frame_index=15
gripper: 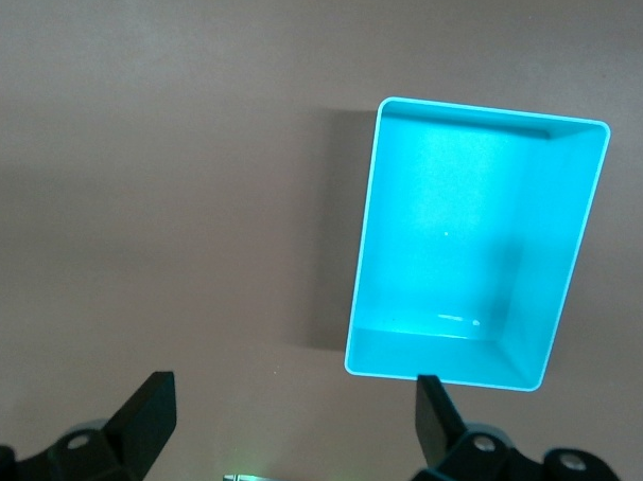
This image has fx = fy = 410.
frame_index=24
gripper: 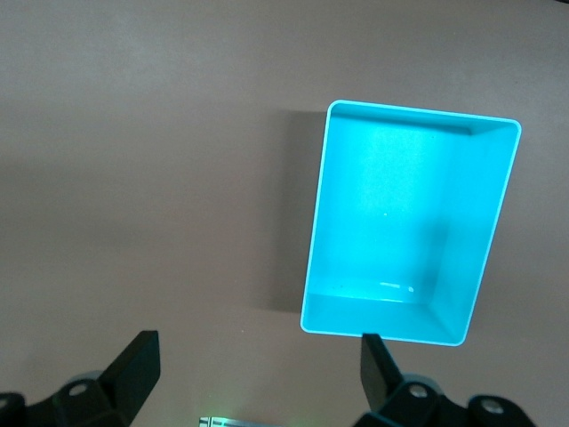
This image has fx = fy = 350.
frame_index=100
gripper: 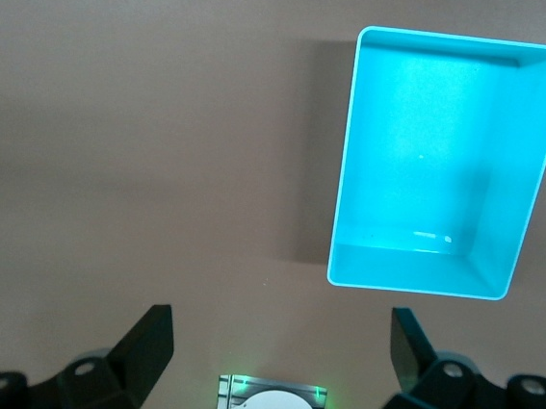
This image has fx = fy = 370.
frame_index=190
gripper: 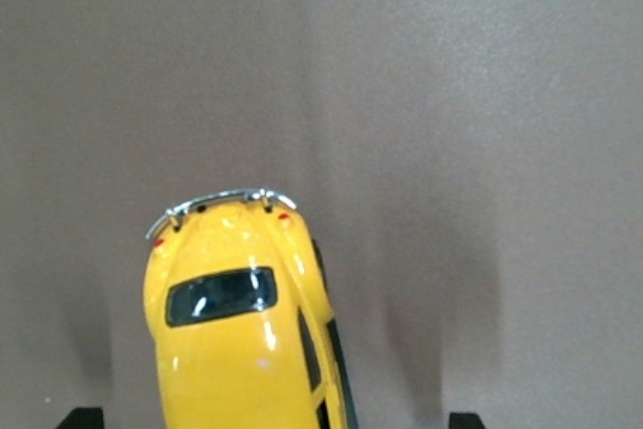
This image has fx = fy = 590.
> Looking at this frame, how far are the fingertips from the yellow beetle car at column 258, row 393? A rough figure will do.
0.04 meters
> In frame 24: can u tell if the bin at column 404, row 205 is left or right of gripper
Right
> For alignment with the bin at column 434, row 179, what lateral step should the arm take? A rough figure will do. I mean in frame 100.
Right 0.20 meters
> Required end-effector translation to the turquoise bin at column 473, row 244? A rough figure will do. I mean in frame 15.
Right 0.21 meters, then up 0.00 meters, then forward 0.39 meters
